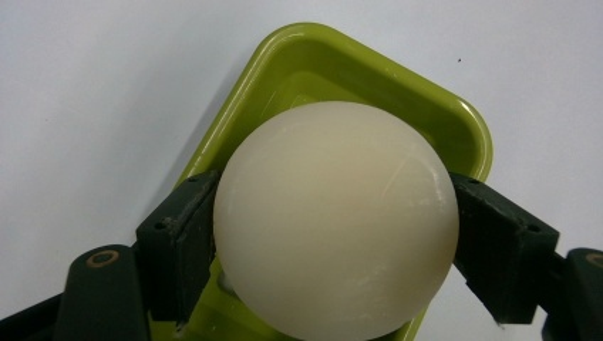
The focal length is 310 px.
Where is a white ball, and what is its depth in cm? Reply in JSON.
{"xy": [336, 210], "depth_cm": 7.5}
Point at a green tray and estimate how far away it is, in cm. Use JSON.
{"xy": [310, 66], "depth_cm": 12.7}
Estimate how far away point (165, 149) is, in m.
0.138
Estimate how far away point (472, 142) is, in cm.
10.9
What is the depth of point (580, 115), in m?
0.152
